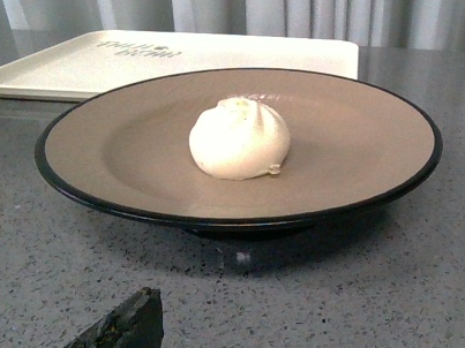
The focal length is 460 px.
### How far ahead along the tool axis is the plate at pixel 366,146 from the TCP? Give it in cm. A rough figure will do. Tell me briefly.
About 19 cm along the axis.

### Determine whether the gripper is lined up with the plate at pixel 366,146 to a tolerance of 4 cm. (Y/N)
N

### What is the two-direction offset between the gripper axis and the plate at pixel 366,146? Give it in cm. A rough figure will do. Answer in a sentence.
It's 3 cm to the right and 5 cm down.

